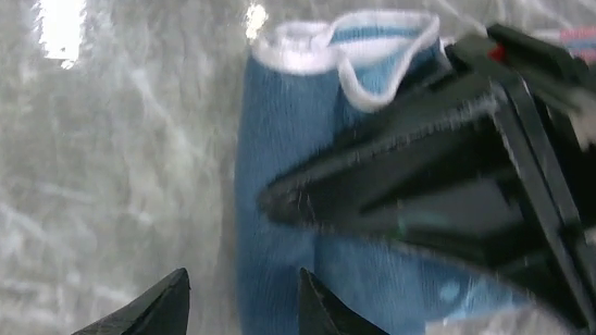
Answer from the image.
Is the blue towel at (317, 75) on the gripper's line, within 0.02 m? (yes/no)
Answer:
No.
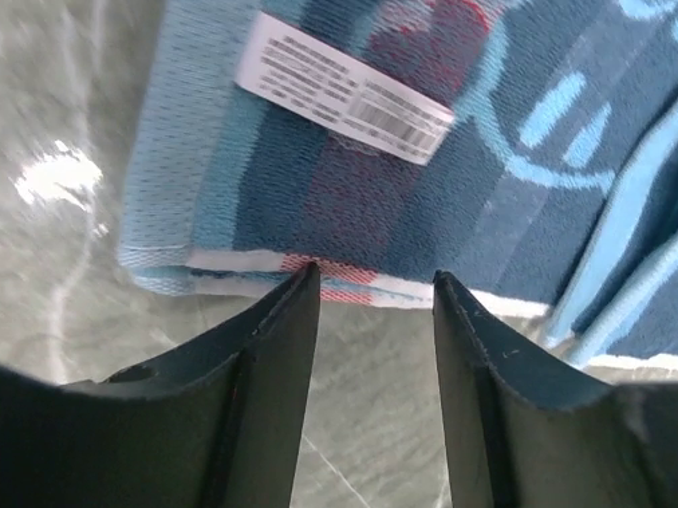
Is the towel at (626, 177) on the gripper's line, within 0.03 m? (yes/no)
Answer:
No.
